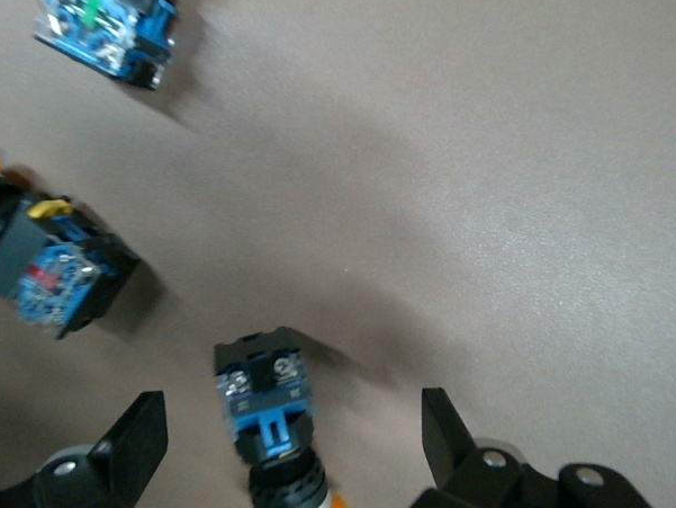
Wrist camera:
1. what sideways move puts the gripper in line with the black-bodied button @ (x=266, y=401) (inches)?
left 0.3
